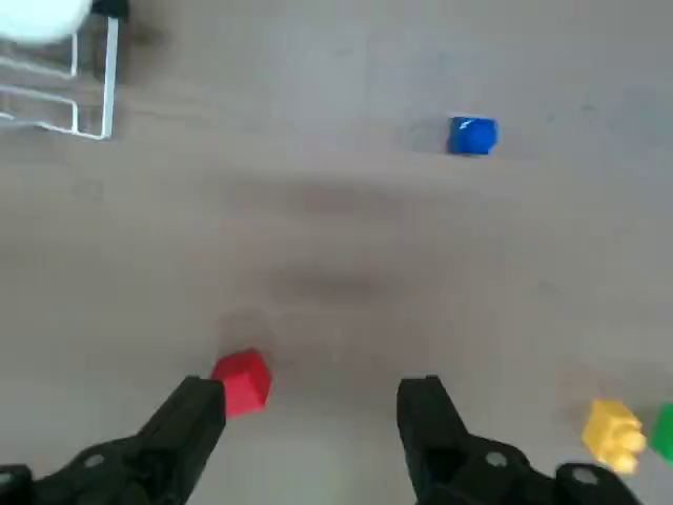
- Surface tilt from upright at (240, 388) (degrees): 83
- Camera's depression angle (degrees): 73
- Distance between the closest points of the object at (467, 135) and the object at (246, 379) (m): 0.29
